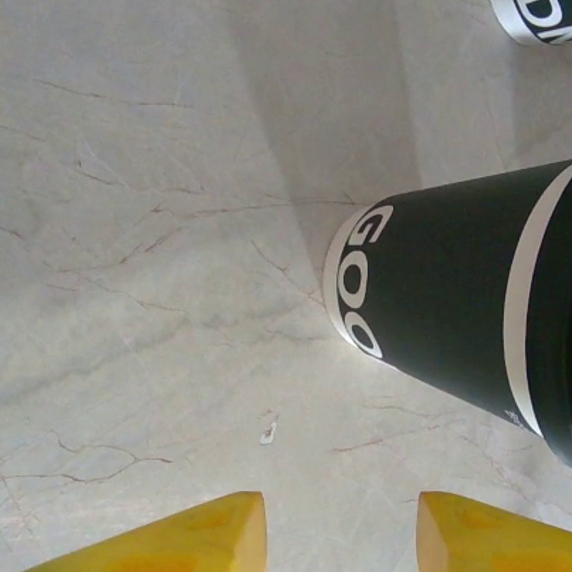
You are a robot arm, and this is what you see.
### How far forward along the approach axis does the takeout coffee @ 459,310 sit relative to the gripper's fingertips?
6.1 cm.

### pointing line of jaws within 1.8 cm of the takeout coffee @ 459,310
No.

